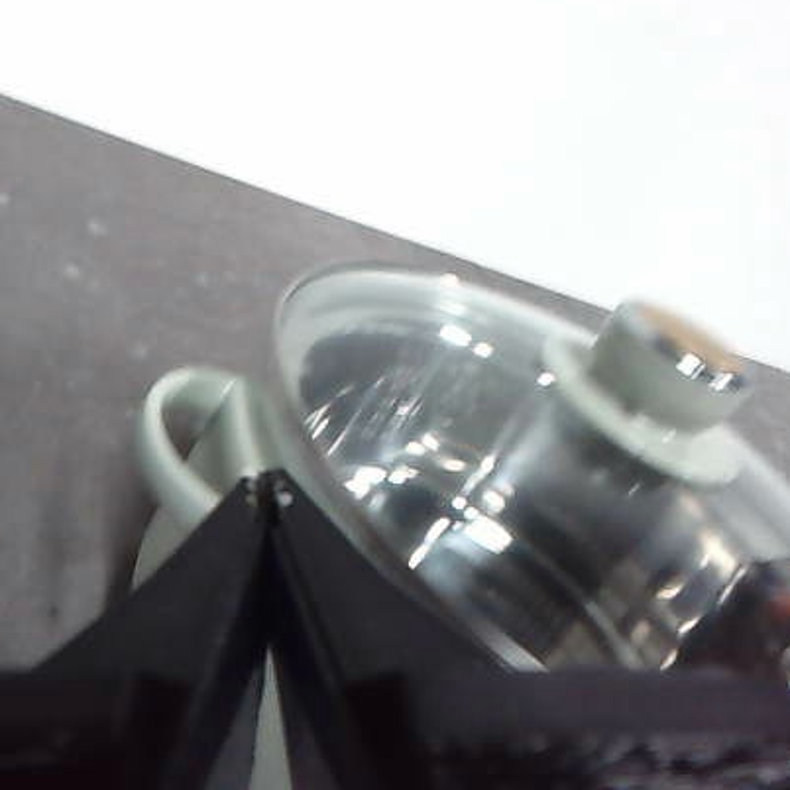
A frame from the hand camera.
Please estimate how far the lid knob lies ahead of the gripper tips along its pointing axis.
5 inches
Please report the left/right offset of the lid knob from the gripper.
5 inches right
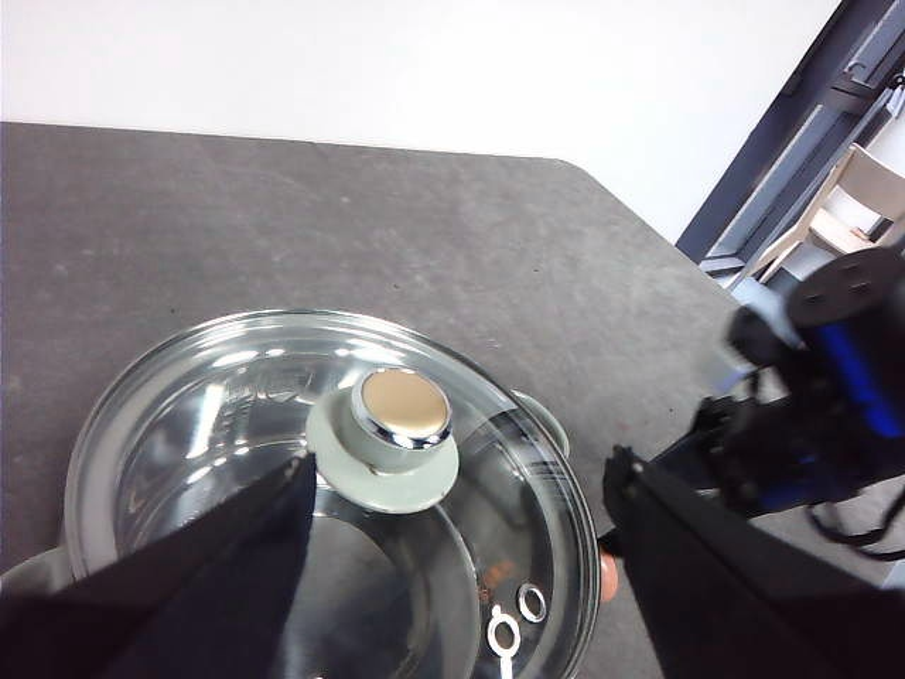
Please estimate how far the lid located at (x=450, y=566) lies ahead of the gripper tips along its pointing axis.
8 inches
